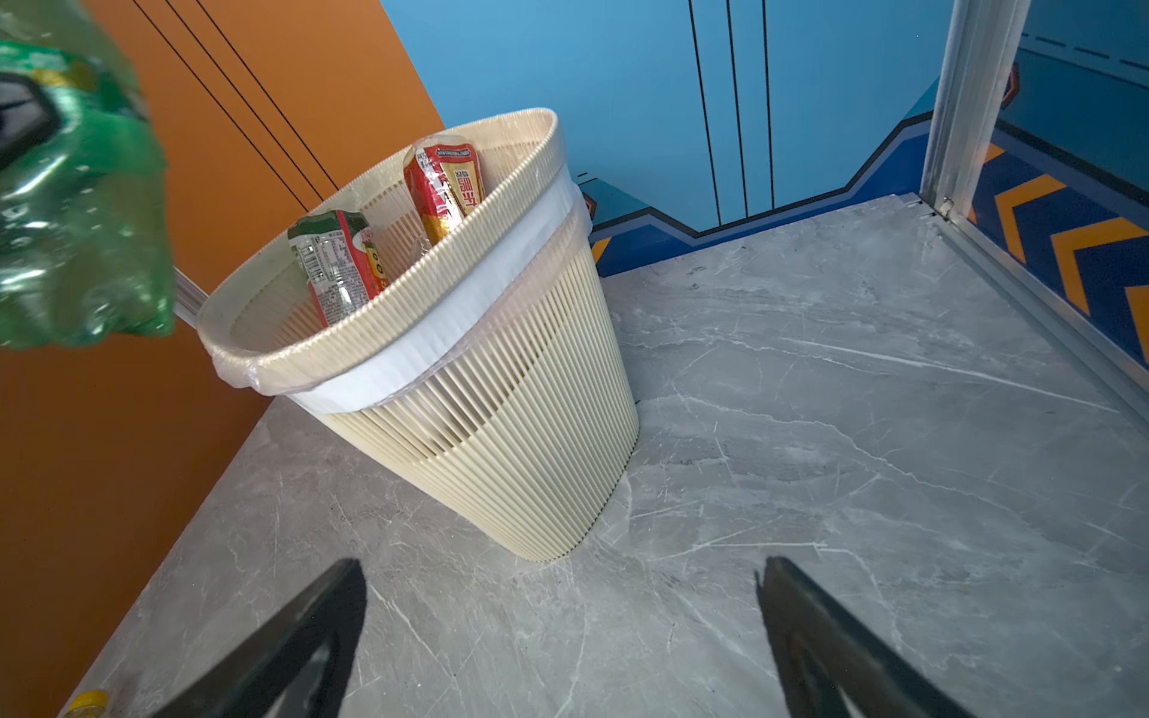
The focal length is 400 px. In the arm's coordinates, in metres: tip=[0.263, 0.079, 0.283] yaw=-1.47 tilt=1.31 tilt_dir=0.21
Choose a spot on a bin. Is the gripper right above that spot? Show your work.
Bin: at (468, 380)
Where the gripper would land: below the picture
Error right in the picture ≈ -0.072 m
Error up in the picture ≈ 0.122 m
Picture right, in the arm's axes = (cos(yaw), sin(yaw)) = (cos(-1.47), sin(-1.47)) = (0.101, -0.995)
Picture up, in the arm's axes = (-sin(yaw), cos(yaw)) = (0.995, 0.101)
Move = error right · picture right + error up · picture up = -0.072 · (0.101, -0.995) + 0.122 · (0.995, 0.101) = (0.114, 0.084) m
Goal = tip + move = (0.263, 0.079) + (0.114, 0.084) = (0.377, 0.163) m
Length of the move = √(0.114² + 0.084²) = 0.142 m
Lined up (within 0.02 m)? 0.142 ≥ 0.02, so no
